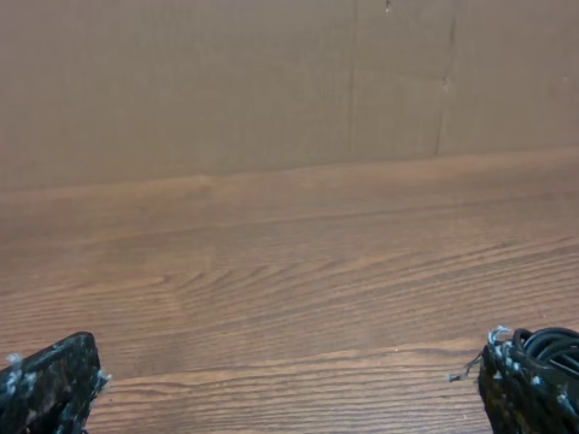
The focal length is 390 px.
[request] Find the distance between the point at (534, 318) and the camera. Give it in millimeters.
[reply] 324 mm
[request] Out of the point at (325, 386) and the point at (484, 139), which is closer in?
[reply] the point at (325, 386)
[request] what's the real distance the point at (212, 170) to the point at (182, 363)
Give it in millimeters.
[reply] 370 mm
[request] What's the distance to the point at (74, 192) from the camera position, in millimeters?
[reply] 590 mm
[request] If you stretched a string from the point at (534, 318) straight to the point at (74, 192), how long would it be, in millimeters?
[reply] 605 mm
